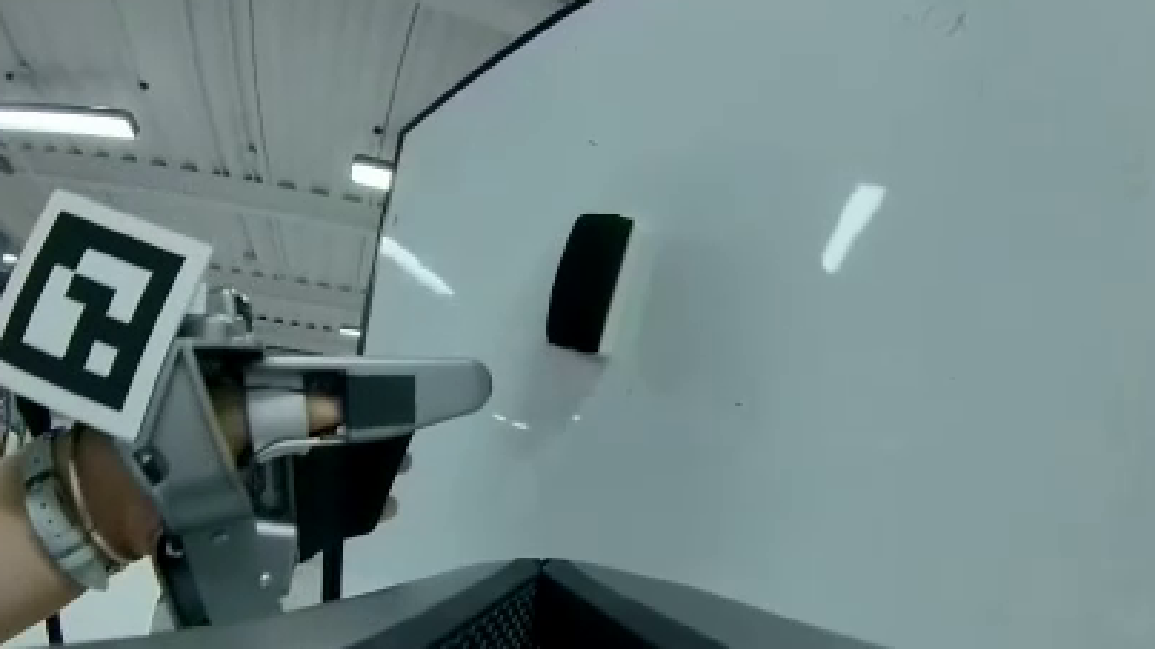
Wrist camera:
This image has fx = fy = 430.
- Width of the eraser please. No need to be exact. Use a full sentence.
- The width across the eraser works out to 3 inches.
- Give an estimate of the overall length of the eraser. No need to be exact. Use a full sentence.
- The object referred to as the eraser is roughly 4 inches long.
